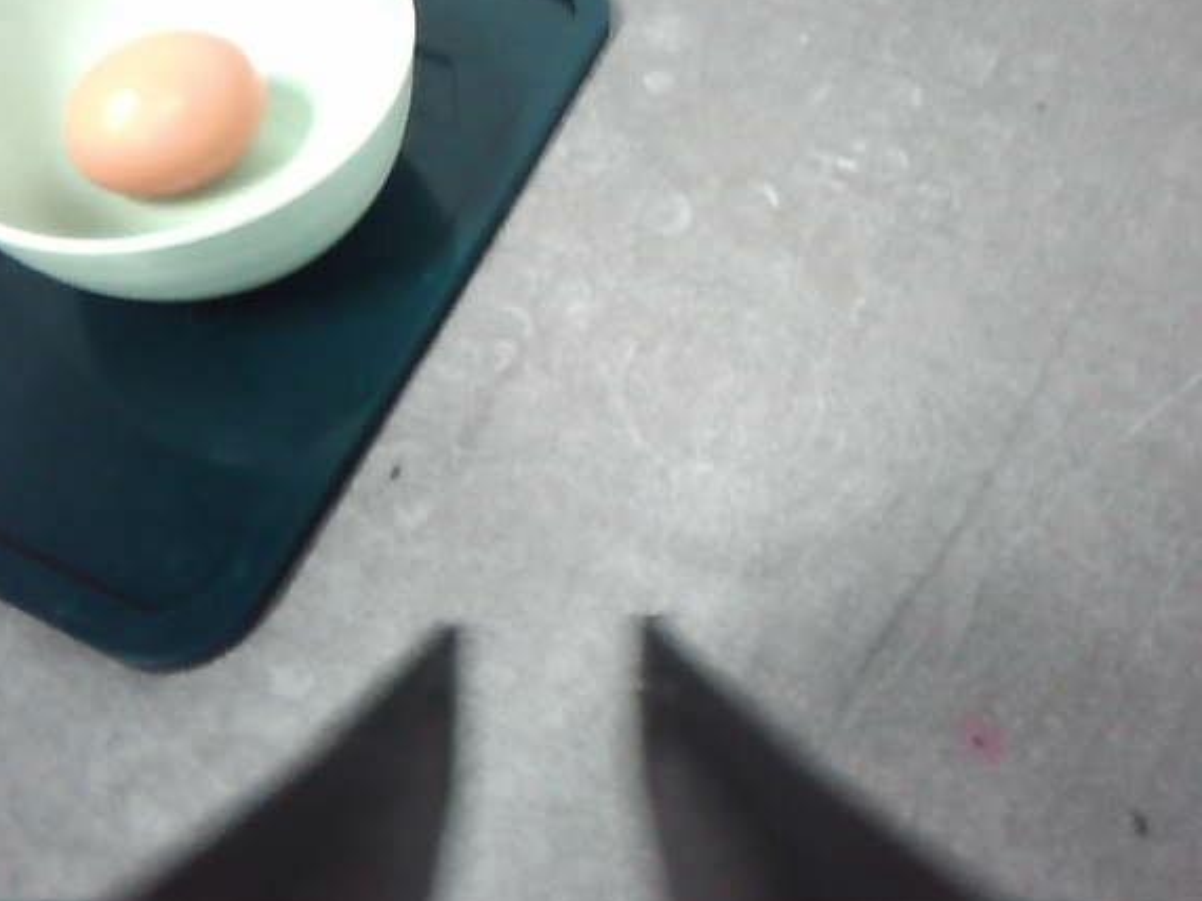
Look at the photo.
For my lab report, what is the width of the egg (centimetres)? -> 5.4 cm
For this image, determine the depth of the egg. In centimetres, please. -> 26.0 cm
